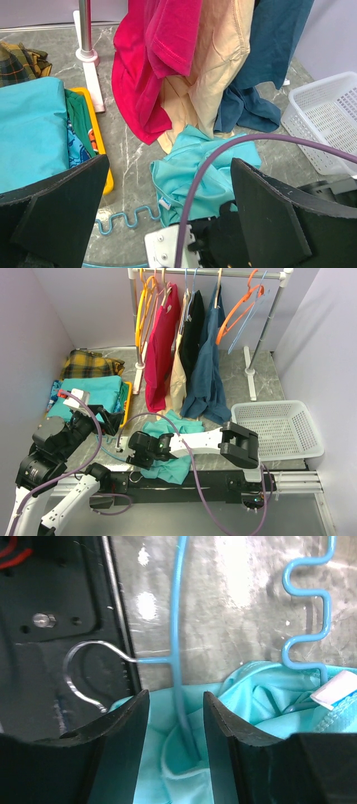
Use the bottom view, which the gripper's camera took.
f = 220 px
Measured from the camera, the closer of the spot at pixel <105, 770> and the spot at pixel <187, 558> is the spot at pixel <105, 770>.
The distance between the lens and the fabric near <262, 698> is 0.161 m.
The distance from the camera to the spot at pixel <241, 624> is 0.163 m.
